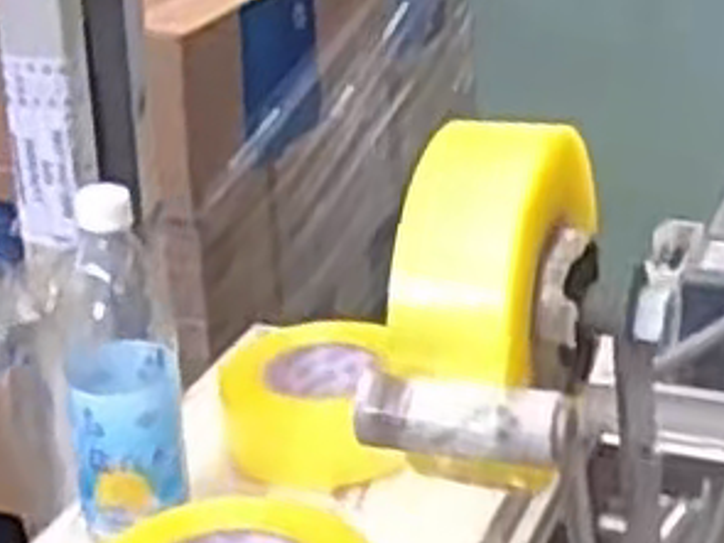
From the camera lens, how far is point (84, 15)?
945mm

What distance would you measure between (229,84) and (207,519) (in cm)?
138.3

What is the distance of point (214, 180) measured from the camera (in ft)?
6.958

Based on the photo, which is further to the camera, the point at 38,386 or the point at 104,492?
the point at 38,386

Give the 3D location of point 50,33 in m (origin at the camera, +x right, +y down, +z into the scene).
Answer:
(-0.195, -0.148, 0.926)

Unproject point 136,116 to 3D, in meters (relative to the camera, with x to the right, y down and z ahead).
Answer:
(-0.156, -0.106, 1.027)

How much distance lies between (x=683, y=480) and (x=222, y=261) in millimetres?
1307

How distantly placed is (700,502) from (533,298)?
444 mm

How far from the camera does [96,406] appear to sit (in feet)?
2.797

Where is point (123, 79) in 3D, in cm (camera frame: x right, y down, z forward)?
(-16.2, -13.0, 101.3)

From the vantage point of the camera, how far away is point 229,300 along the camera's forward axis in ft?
7.640

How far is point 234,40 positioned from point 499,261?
152.7 centimetres

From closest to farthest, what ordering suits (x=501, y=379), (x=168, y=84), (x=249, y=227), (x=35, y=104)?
(x=501, y=379) < (x=35, y=104) < (x=168, y=84) < (x=249, y=227)

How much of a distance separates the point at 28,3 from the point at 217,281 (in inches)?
53.97

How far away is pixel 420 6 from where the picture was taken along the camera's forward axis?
2887mm

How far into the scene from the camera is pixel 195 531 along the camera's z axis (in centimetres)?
76.6

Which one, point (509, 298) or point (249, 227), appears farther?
point (249, 227)

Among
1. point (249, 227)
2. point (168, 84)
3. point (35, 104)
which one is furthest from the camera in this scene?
point (249, 227)

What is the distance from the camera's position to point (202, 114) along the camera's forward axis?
2.057m

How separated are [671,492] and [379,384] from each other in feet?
1.632

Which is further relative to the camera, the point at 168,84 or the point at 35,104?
the point at 168,84

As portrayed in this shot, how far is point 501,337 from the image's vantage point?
0.602 metres

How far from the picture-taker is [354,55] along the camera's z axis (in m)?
2.623
